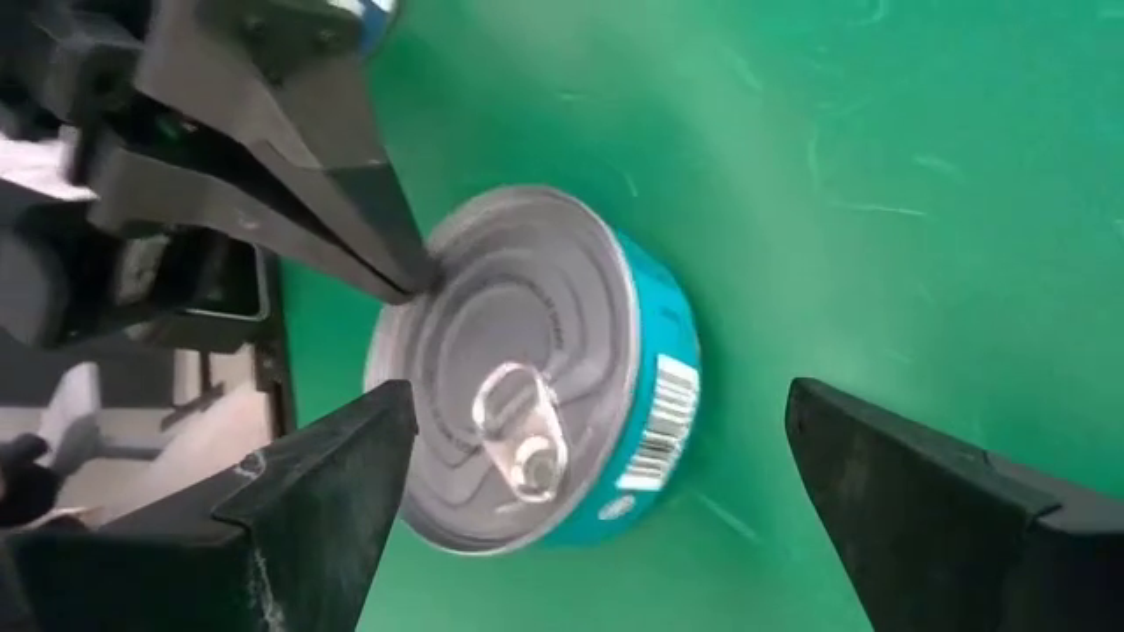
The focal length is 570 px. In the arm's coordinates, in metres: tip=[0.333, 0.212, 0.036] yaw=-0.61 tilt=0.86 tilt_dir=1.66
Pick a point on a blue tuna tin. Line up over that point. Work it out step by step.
Blue tuna tin: pixel (536, 376)
Where the gripper would land: (644, 412)
Gap right in the image ≈ -0.024 m
Gap up in the image ≈ 0.009 m
Image right, in the arm's axes = (cos(yaw), sin(yaw)) = (cos(-0.61), sin(-0.61)) = (0.820, -0.573)
Image up, in the arm's axes = (-sin(yaw), cos(yaw)) = (0.573, 0.820)
Move = gap right × image right + gap up × image up = -0.024 × (0.820, -0.573) + 0.009 × (0.573, 0.820) = (-0.015, 0.021) m
Goal = tip + move = (0.333, 0.212) + (-0.015, 0.021) = (0.318, 0.233) m
Length of the move = √((-0.015)² + 0.021²) = 0.026 m
Lined up already (within 0.02 m)? 0.026 ≥ 0.02, so no
